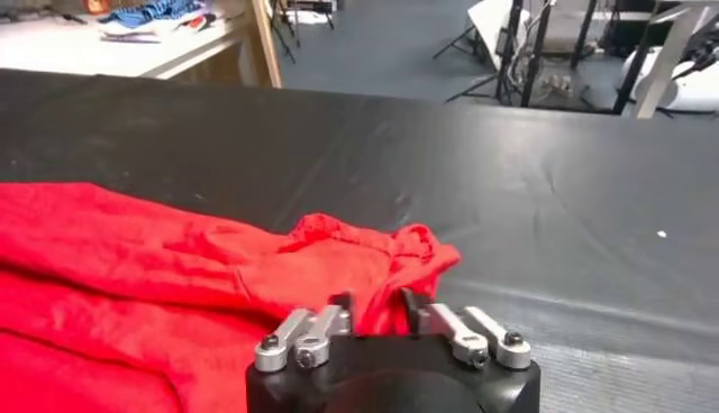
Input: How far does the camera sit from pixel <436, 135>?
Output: Roughly 19.3 inches.
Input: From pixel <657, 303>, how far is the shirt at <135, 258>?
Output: Just about 16.2 inches.
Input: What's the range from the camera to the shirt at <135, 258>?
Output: 11.6 inches from the camera.
